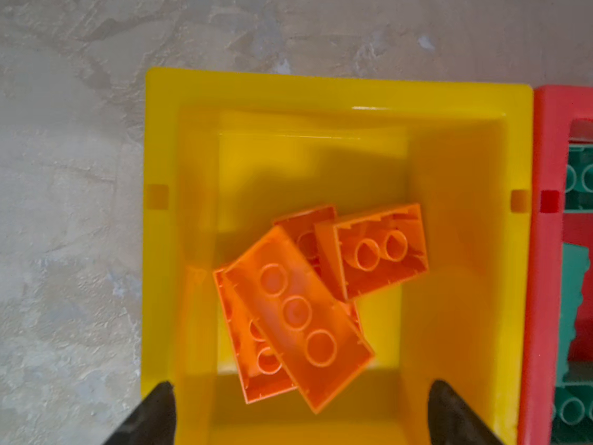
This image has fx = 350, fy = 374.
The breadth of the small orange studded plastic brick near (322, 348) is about 32 millimeters.
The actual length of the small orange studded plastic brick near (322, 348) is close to 65 millimeters.
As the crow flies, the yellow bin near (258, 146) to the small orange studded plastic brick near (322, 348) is 93 millimeters.
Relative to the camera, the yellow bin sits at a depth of 179 millimeters.
